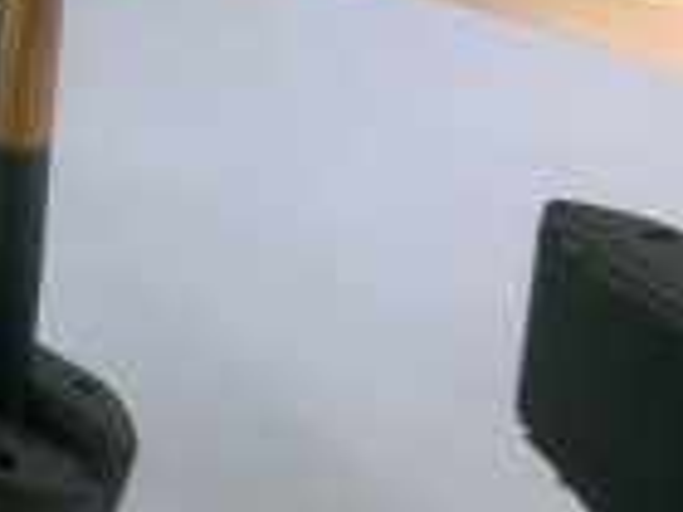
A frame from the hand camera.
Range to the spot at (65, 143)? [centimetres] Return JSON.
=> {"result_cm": 43.5}
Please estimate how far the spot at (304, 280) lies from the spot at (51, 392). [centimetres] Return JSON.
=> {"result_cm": 21.9}
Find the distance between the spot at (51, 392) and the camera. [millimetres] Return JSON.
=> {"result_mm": 136}
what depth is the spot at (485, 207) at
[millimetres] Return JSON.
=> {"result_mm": 378}
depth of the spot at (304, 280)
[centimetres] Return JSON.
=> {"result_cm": 35.3}
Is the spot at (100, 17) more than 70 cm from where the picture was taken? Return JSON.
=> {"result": false}
